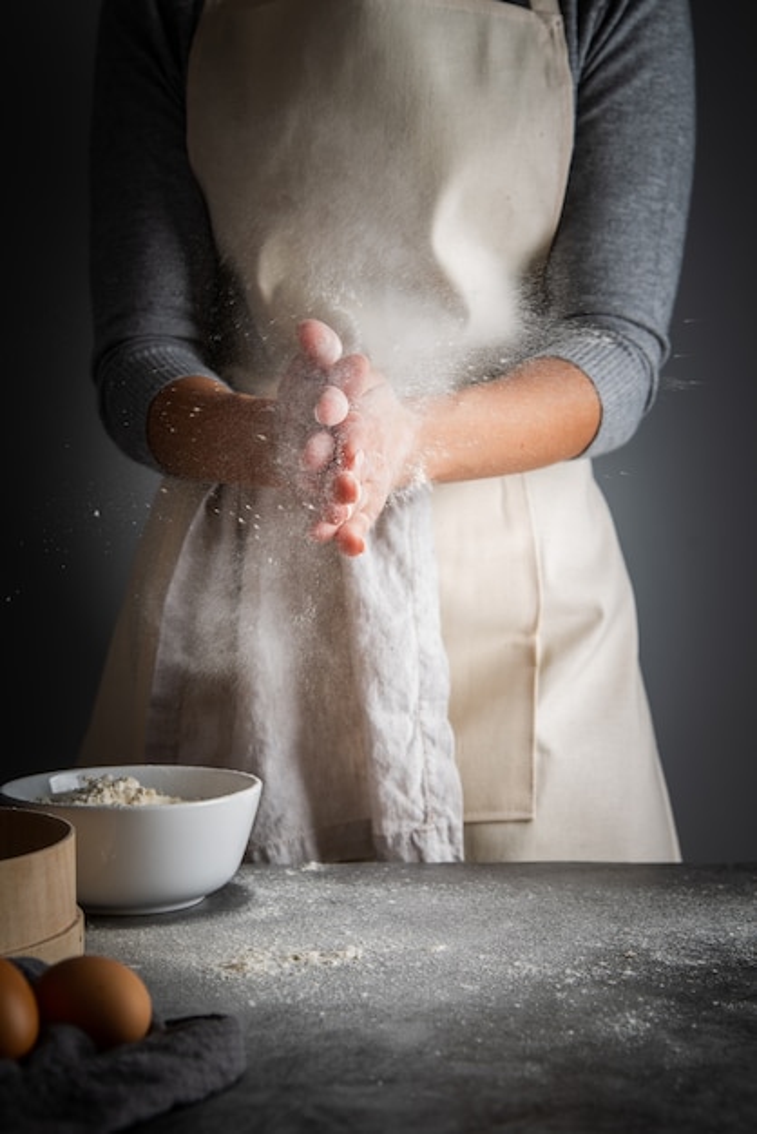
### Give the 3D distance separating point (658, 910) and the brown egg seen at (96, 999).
approximately 39.1 cm

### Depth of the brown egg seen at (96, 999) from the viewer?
approximately 95.1 cm

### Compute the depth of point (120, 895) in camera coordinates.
approximately 119.4 cm

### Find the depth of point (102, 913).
approximately 121.3 cm

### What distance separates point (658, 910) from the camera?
approximately 121.8 cm

